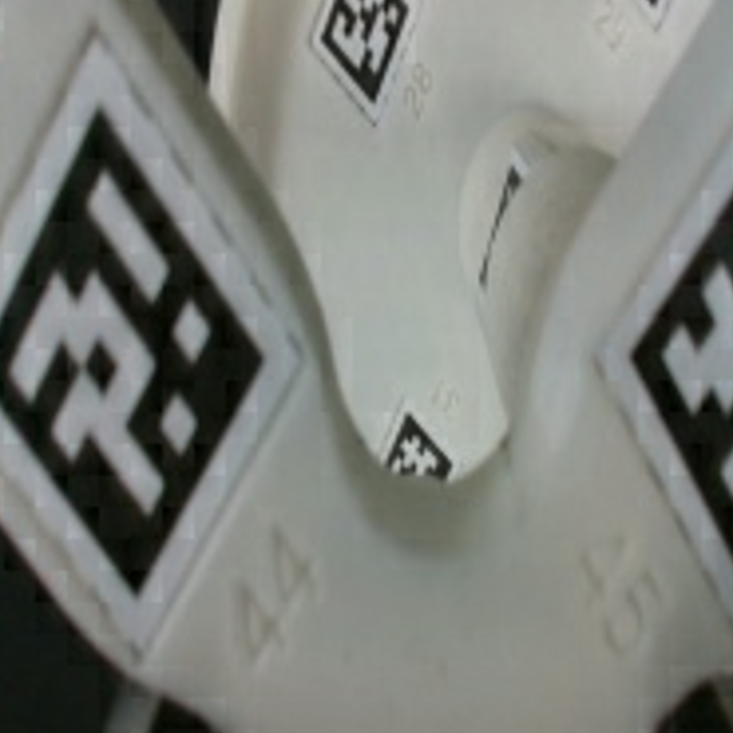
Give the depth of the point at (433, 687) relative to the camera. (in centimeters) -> about 6.1 centimeters
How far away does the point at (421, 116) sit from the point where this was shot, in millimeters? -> about 200 millimeters
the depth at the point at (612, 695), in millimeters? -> about 61 millimeters
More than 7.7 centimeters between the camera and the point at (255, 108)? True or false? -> true
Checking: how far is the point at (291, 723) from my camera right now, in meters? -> about 0.062 meters
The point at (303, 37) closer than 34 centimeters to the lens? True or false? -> true
